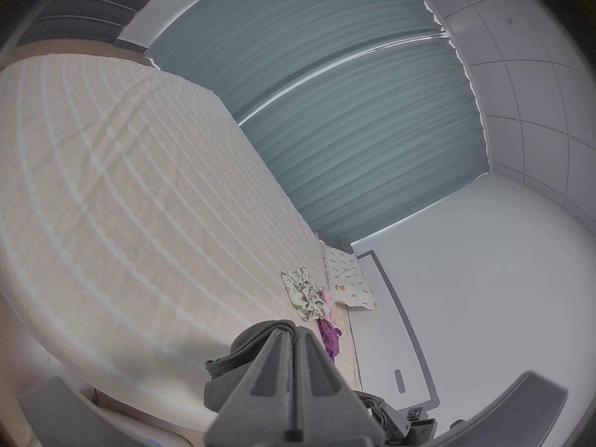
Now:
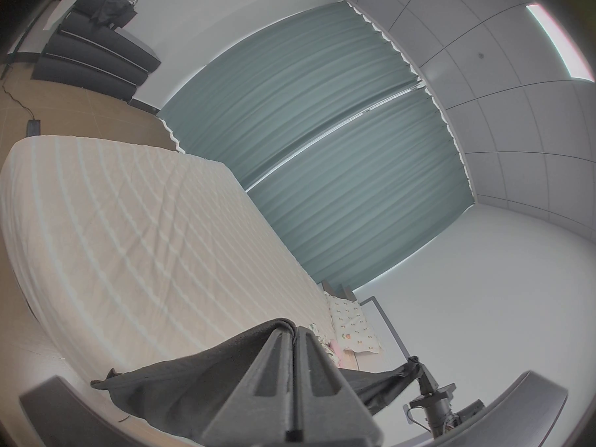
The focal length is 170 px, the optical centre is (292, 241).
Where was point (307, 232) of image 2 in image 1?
[305, 173]
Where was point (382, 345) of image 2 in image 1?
[377, 302]
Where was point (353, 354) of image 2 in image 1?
[345, 307]
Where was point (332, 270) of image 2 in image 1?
[330, 219]
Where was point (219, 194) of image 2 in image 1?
[199, 112]
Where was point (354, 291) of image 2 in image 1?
[352, 244]
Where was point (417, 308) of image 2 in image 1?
[418, 268]
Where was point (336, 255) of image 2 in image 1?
[336, 202]
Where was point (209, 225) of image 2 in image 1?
[178, 134]
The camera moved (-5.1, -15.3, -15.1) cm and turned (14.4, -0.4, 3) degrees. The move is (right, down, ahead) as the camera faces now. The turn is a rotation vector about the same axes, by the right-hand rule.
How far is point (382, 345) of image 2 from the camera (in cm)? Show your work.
Same point in image 1: (377, 302)
Lens distortion: too large to triangulate
Estimated depth ≈ 124.2 cm
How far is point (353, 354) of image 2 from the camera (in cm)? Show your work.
Same point in image 1: (345, 307)
Lens distortion: too large to triangulate
Estimated depth ≈ 131.9 cm
